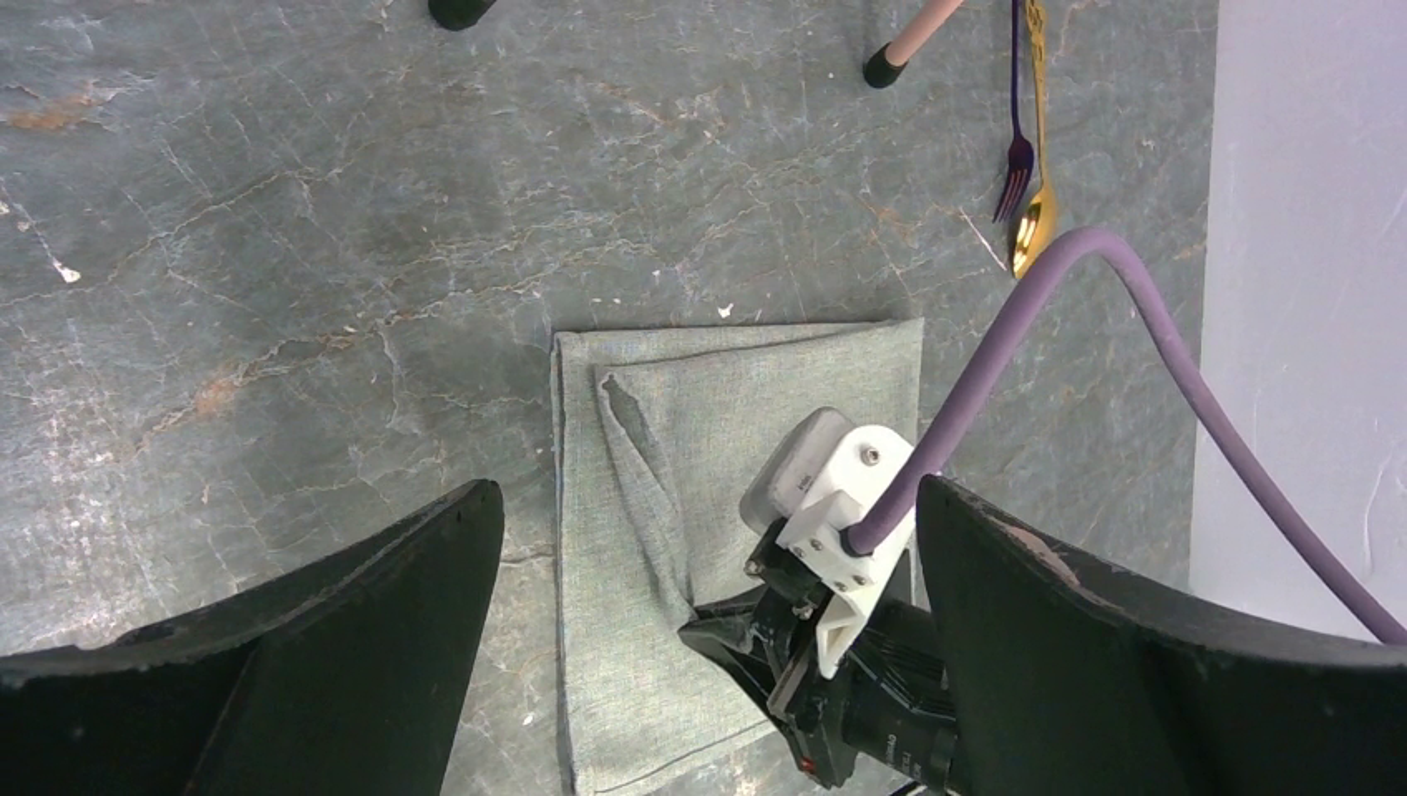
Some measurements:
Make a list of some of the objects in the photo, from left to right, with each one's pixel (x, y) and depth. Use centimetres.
1. dark purple fork: [1021, 153], 51.5 cm
2. gold spoon: [1037, 226], 52.2 cm

